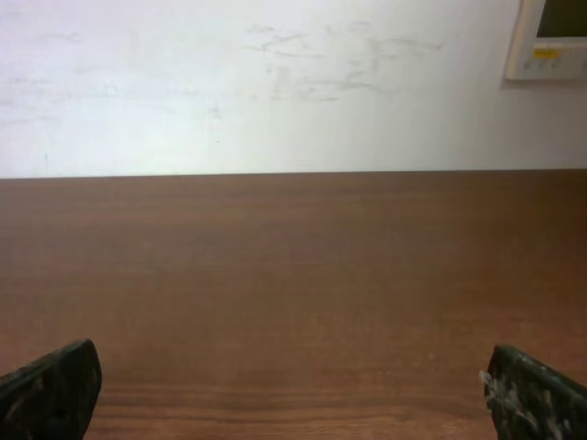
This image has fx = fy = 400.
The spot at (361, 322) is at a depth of three hundred forty-two millimetres.
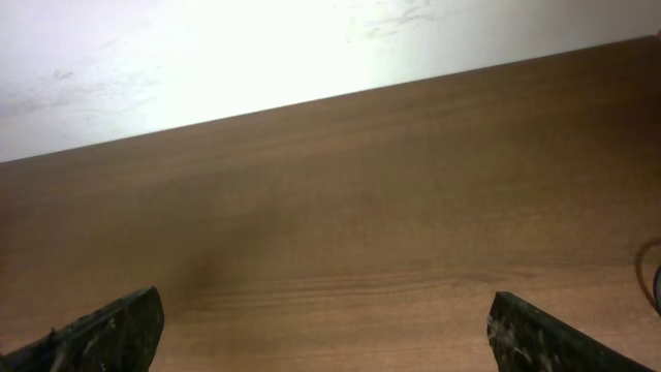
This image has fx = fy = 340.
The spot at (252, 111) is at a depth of seven hundred twenty-seven millimetres.
